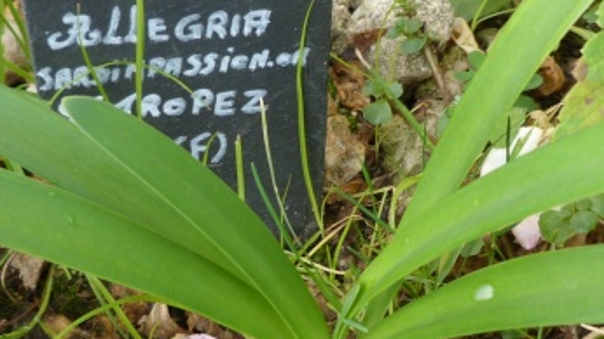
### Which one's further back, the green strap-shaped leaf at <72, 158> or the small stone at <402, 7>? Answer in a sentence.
The small stone is more distant.

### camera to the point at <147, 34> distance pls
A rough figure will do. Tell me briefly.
Maybe 42 cm.

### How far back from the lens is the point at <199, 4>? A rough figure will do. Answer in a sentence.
It's roughly 41 cm from the lens.

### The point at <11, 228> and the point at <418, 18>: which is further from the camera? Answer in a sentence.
The farther one is the point at <418, 18>.

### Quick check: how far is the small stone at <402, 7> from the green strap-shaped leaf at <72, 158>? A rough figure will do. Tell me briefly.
Just about 17 cm.

